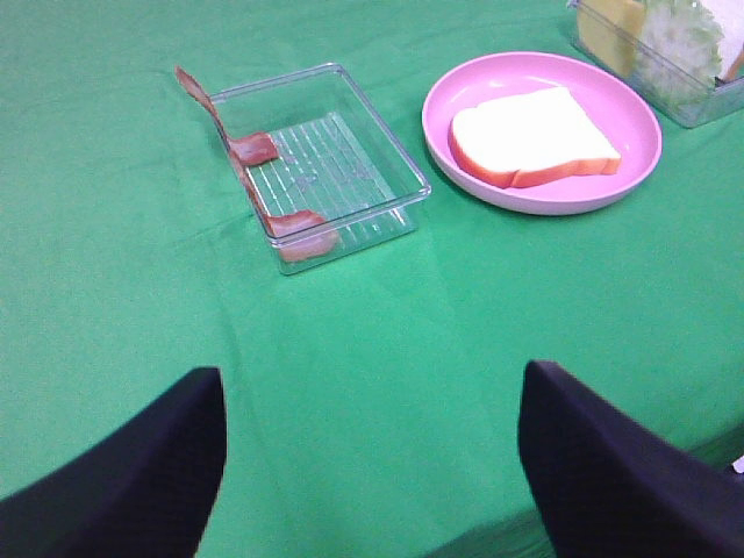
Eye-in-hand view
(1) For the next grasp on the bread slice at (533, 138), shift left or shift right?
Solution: right
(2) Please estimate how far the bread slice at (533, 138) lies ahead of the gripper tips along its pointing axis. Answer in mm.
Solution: 409 mm
